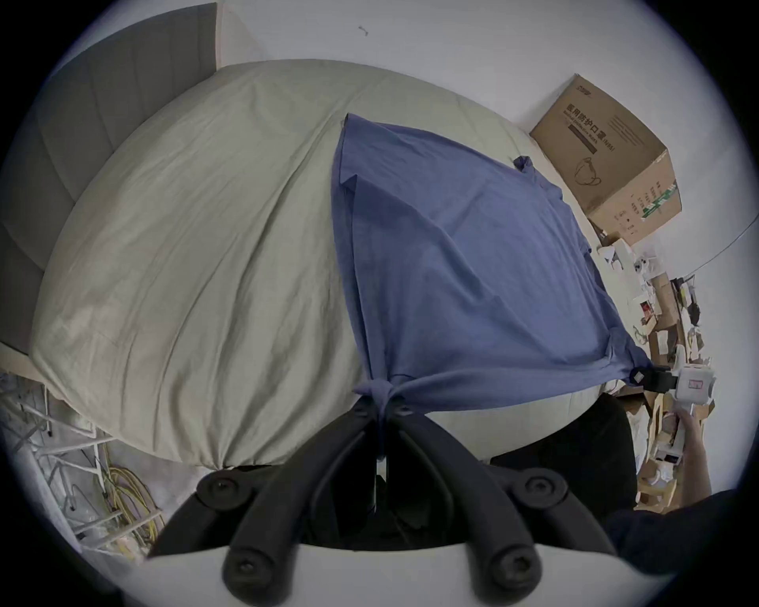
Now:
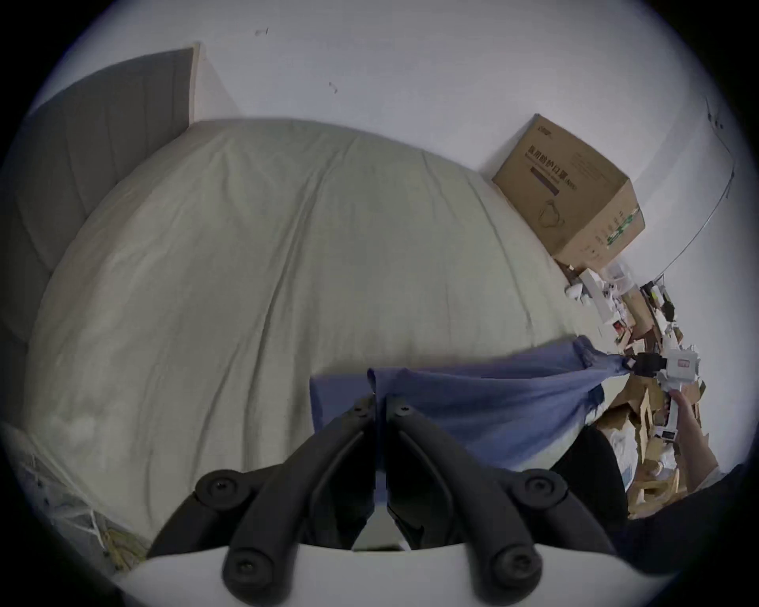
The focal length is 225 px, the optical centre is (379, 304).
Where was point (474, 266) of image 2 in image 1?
[504, 193]
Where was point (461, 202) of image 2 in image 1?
[494, 141]
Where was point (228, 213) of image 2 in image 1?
[254, 124]
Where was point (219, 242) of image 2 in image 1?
[243, 144]
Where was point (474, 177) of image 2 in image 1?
[511, 127]
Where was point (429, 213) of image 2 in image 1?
[460, 141]
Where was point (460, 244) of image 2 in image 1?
[491, 172]
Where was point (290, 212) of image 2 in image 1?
[316, 122]
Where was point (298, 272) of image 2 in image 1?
[319, 165]
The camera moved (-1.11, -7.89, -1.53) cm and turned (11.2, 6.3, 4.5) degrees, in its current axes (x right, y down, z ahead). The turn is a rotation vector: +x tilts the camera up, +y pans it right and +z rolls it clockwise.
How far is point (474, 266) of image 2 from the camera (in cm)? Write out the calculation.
Match in image 1: (504, 193)
Lens distortion: too large to triangulate
Estimated depth ≈ 43.7 cm
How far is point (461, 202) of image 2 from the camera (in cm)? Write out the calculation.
Match in image 1: (494, 141)
Lens distortion: too large to triangulate
Estimated depth ≈ 61.5 cm
